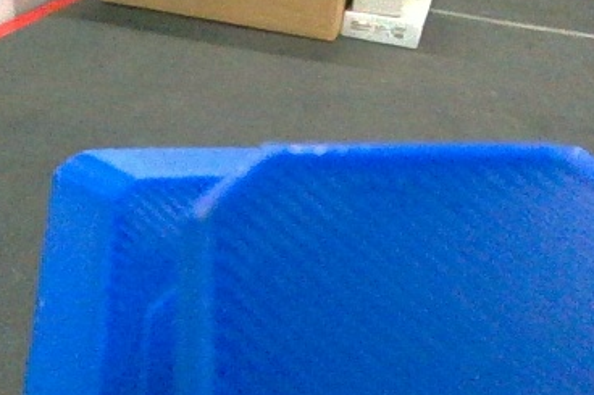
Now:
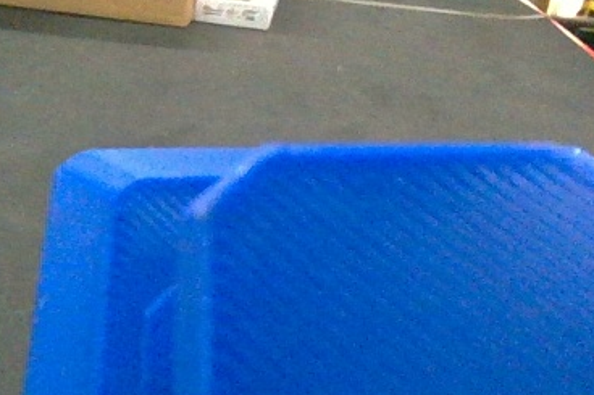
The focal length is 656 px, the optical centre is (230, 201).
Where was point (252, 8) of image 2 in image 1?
[401, 26]
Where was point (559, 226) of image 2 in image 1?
moved
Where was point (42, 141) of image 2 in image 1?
hidden
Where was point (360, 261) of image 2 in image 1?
on the gripper
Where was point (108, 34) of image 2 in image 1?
[255, 44]
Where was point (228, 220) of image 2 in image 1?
on the gripper
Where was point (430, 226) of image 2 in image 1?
on the gripper
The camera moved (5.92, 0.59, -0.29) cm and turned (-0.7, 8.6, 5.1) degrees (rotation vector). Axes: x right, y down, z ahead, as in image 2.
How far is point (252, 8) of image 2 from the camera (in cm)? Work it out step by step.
Match in image 1: (401, 26)
Lens distortion: small
Without the rotation = (401, 26) rotated by (0.7, -8.6, -5.1) degrees = (284, 12)
Disparity in x = 284 − 252 = 32 px
Pixels from centre = 284 − 230 = 54 px
Depth = (focal length × move right − pixels from centre × move ahead) / disparity = (656 × 5.92 − 54 × (-0.29)) / 32 = (3883.52 − (-15.66)) / 32 = 3899.18 / 32 = 121.8 cm
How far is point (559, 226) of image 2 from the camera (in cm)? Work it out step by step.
Match in image 1: it moved, so can't triangulate
Depth by eye ≈ 7.5 cm
